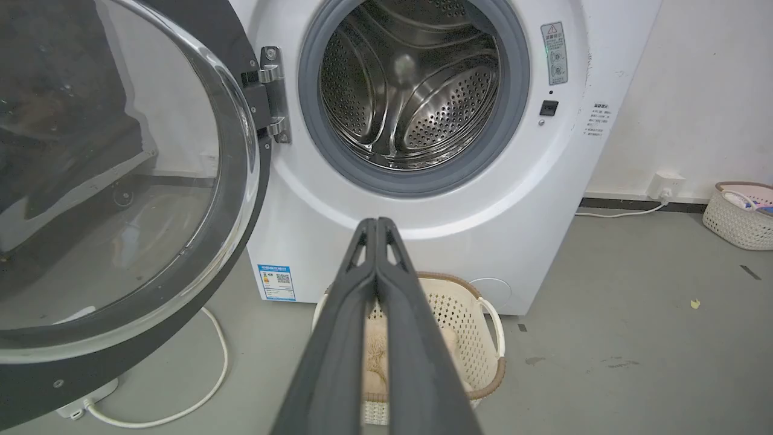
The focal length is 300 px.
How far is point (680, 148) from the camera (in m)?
0.99
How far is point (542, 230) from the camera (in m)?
0.53
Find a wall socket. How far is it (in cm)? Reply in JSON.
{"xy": [667, 180], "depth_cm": 102.1}
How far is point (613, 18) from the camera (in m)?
0.35
